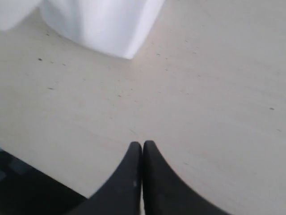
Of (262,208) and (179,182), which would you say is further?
(262,208)

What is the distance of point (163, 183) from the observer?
0.076 metres

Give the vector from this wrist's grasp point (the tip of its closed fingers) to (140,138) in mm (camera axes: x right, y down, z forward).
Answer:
(-1, 29, 198)

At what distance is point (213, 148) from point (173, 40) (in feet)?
0.537

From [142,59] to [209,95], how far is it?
4.35 inches

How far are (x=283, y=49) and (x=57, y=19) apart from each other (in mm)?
304

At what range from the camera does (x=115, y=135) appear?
32.7 centimetres

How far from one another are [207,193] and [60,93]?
26.0 centimetres

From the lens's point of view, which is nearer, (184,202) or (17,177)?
(184,202)

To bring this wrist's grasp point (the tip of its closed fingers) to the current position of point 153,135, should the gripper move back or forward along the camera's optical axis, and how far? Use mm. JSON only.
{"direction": "forward", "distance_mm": 195}

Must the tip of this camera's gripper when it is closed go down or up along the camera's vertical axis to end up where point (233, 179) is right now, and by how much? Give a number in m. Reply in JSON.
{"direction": "down", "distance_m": 0.075}

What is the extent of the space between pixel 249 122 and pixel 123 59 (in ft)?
0.648

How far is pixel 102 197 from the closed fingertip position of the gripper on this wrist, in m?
0.054

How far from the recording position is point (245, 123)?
11.53 inches

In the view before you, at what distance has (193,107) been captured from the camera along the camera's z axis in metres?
0.309

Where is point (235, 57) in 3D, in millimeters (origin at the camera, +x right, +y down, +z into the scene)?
(129, -54, 306)

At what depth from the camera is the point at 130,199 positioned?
0.066 metres

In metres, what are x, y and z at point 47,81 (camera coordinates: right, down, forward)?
(-0.154, -0.024, 0.362)

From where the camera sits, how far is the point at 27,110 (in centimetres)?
36.3

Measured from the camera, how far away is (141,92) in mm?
327

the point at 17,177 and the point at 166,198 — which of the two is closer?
the point at 166,198

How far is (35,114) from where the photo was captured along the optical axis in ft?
1.179

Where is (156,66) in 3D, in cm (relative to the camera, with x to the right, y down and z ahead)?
(2.2, -4.4, 32.7)

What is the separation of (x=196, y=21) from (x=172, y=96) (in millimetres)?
114

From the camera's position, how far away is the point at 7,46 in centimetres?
38.4
